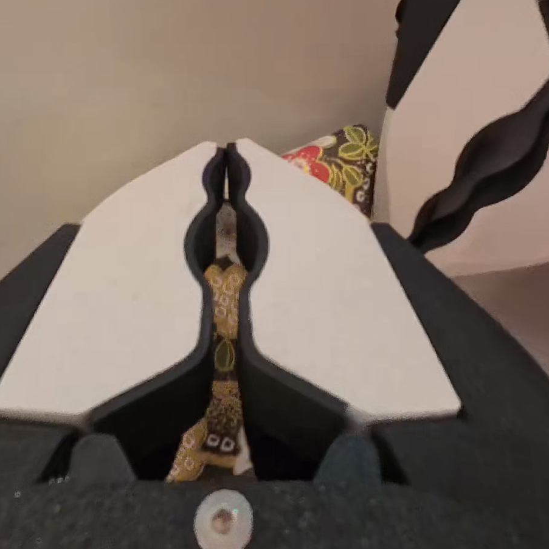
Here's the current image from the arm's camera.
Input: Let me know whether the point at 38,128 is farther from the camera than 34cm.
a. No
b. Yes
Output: a
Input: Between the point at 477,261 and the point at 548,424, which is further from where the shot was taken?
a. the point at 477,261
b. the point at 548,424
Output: a
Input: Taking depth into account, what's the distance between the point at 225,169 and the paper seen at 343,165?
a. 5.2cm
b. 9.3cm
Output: a
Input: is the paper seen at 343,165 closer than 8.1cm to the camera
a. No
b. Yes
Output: a
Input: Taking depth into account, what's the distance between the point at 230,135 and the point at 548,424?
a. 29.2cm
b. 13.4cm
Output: b
